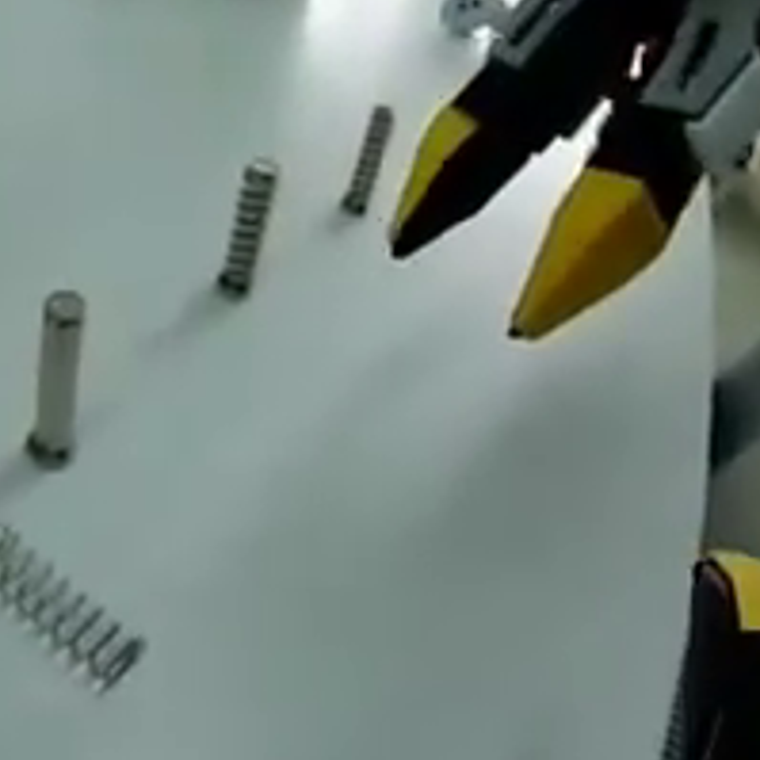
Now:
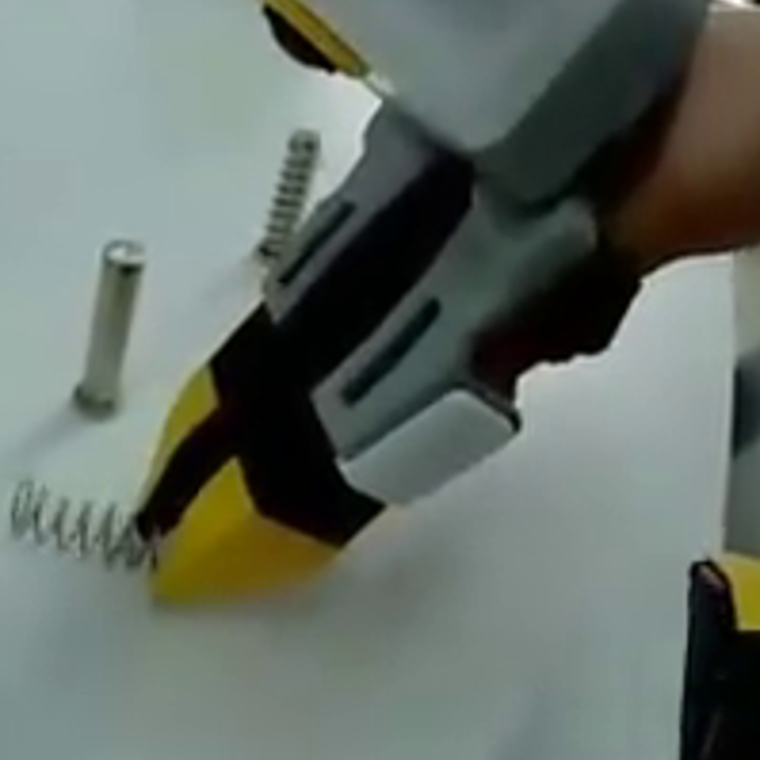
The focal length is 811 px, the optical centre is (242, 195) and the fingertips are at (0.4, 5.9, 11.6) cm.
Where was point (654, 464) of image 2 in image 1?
[634, 478]
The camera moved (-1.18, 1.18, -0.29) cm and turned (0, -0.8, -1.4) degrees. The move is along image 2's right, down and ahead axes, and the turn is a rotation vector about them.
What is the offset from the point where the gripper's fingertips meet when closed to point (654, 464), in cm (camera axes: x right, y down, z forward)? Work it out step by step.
Match in image 1: (634, 478)
Lens distortion: too large to triangulate
Estimated depth ≈ 27.0 cm
Right of the camera ≈ 15.8 cm
Down from the camera ≈ 10.3 cm
From the fingertips = (right, down, depth) − fingertips = (15.8, 10.3, 27.0) − (0.4, 5.9, 11.6) = (15.4, 4.4, 15.4) cm
Between the fingers? no
